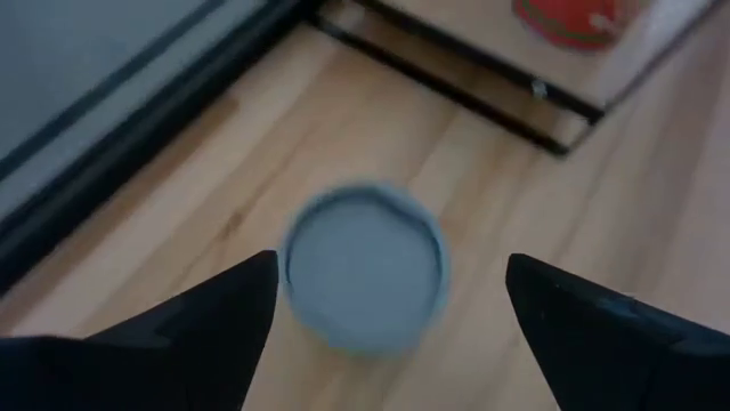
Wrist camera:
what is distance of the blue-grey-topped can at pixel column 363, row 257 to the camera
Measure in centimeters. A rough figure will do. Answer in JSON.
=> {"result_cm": 14}
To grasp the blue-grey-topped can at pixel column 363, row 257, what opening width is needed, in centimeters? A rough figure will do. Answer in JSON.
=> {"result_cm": 6}
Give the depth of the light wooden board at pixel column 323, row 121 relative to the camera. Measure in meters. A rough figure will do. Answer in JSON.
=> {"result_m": 0.23}
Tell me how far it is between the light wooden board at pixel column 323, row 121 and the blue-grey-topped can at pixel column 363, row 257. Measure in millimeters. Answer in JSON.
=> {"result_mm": 118}
